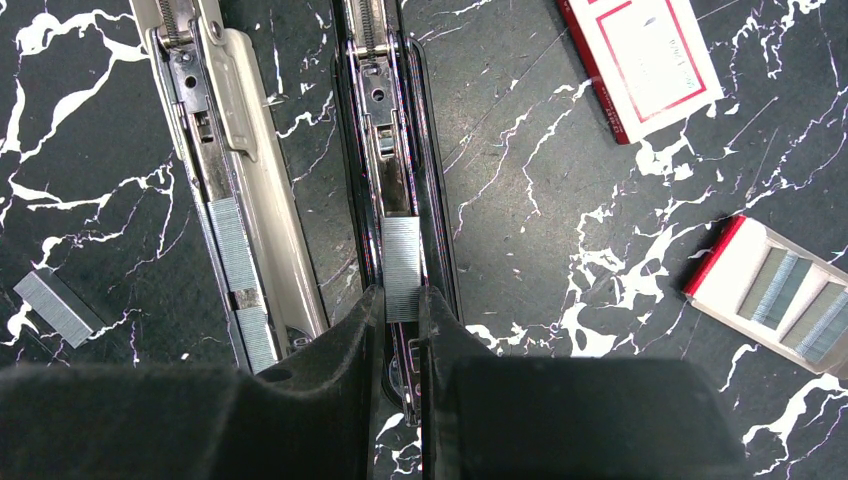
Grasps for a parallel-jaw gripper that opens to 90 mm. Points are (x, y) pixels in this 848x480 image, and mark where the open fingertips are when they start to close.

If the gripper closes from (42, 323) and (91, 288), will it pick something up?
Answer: Yes

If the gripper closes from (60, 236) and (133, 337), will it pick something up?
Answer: No

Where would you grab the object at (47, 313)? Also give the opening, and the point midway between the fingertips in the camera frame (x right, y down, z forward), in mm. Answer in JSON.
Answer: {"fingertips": [[40, 329], [93, 280]], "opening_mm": 35, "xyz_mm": [-158, 27, 189]}

